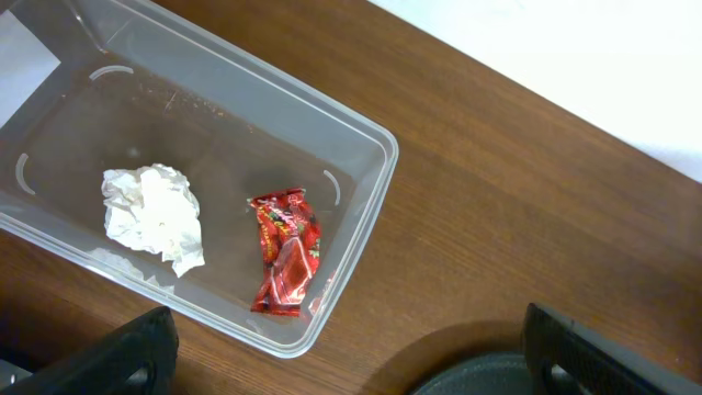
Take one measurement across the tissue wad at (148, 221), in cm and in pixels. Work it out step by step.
Physical size ≈ 8.2 cm
Edges: (104, 226), (197, 217)
Apparent size = √((197 − 104)² + (226 − 217)²) = 93 px
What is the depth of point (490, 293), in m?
0.38
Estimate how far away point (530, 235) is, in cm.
40.6
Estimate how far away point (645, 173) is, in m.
0.46
